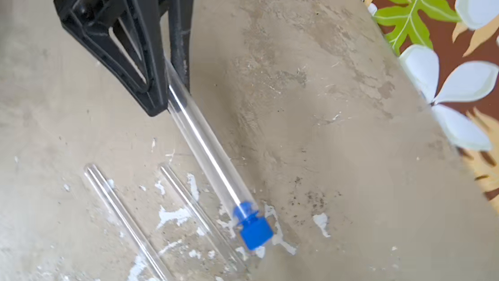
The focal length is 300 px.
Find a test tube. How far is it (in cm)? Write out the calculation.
Position in the image: (206, 148)
Endpoints: (167, 75), (263, 245)
Size in the image = sqrt((263 - 167)^2 + (245 - 75)^2) = 195 px
Real size: about 9.5 cm
Distance from the camera = focal length * real size / size in the image = 300 * 9.5 / 195 = 14.6 cm
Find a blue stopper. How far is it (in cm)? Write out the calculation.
Position in the image: (250, 225)
Endpoints: (240, 204), (263, 245)
Size in the image = sqrt((263 - 240)^2 + (245 - 204)^2) = 47 px
Real size: about 2.1 cm
Distance from the camera = focal length * real size / size in the image = 300 * 2.1 / 47 = 13.4 cm
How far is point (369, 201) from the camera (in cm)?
43.4
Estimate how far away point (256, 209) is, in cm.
14.7
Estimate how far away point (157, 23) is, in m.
0.159
